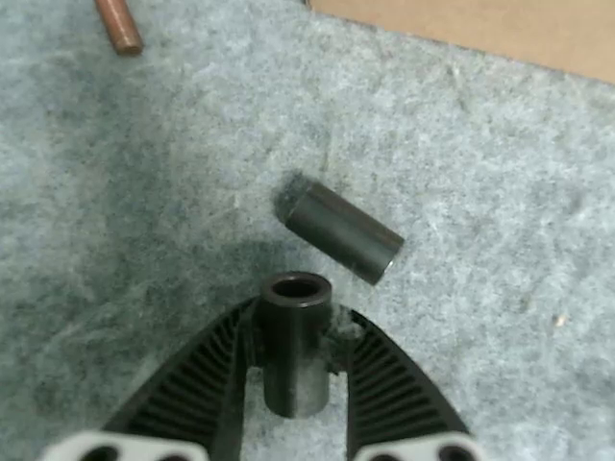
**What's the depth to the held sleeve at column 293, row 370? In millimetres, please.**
It's roughly 106 mm from the lens.

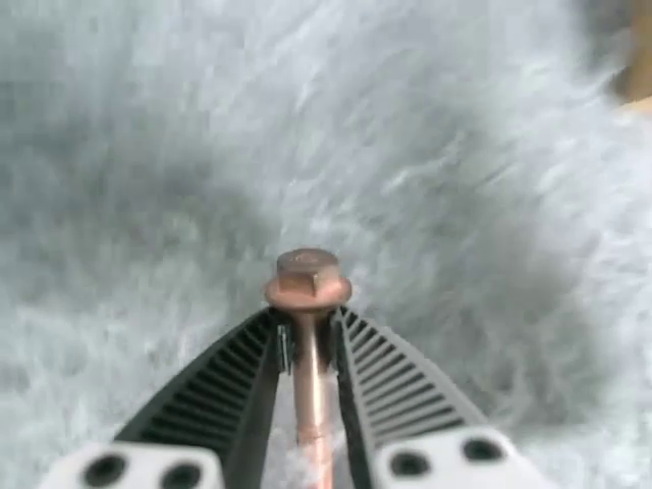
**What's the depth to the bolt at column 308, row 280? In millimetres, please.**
It's roughly 120 mm from the lens.

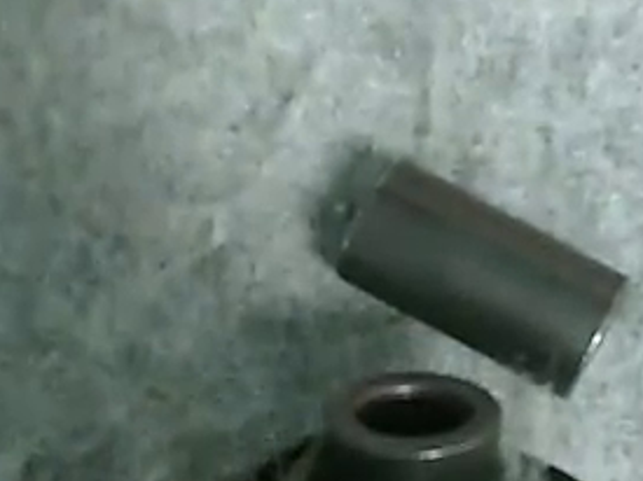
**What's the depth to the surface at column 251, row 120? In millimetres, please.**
It's roughly 149 mm from the lens.

